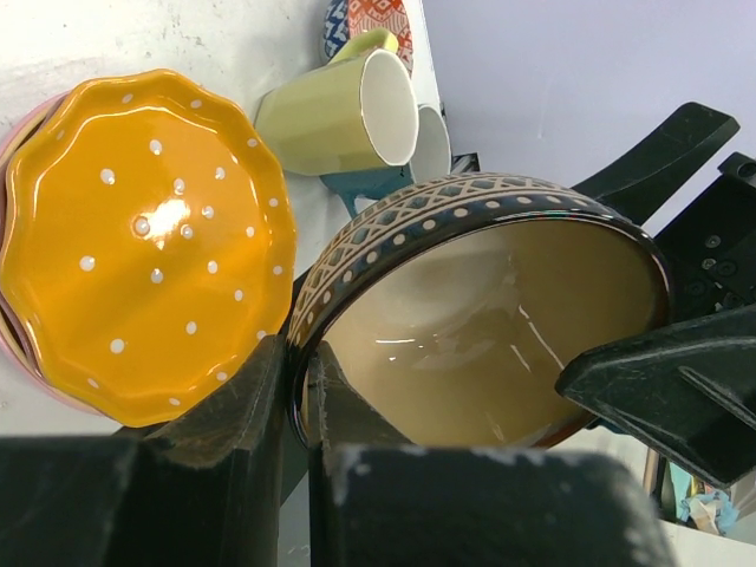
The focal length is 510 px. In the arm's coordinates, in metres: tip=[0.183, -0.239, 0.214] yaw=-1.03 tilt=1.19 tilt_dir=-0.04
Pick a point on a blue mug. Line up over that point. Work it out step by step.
Blue mug: at (375, 182)
Where the gripper would land: (47, 324)
Offset right in the picture: about 0.268 m
Offset up in the picture: about 0.112 m
Picture right, in the arm's axes = (cos(yaw), sin(yaw)) = (cos(-1.03), sin(-1.03)) = (0.515, -0.857)
Picture up, in the arm's axes = (-sin(yaw), cos(yaw)) = (0.857, 0.515)
Move = offset right * picture right + offset up * picture up = 0.268 * (0.515, -0.857) + 0.112 * (0.857, 0.515) = (0.234, -0.172) m
New position = tip + move = (0.183, -0.239) + (0.234, -0.172) = (0.417, -0.411) m
Distance to move = sqrt(0.234^2 + (-0.172)^2) = 0.290 m
Lined up before moving (within 0.02 m)? 0.290 >= 0.02, so no
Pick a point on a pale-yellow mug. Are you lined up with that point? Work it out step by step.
Pale-yellow mug: at (340, 112)
Where the gripper would land: (47, 324)
Offset right in the picture: about 0.171 m
Offset up in the picture: about 0.139 m
Picture right, in the arm's axes = (cos(yaw), sin(yaw)) = (cos(-1.03), sin(-1.03)) = (0.515, -0.857)
Picture up, in the arm's axes = (-sin(yaw), cos(yaw)) = (0.857, 0.515)
Move = offset right * picture right + offset up * picture up = 0.171 * (0.515, -0.857) + 0.139 * (0.857, 0.515) = (0.207, -0.075) m
New position = tip + move = (0.183, -0.239) + (0.207, -0.075) = (0.390, -0.314) m
Distance to move = sqrt(0.207^2 + (-0.075)^2) = 0.220 m
Lined up (within 0.02 m)? 0.220 >= 0.02, so no
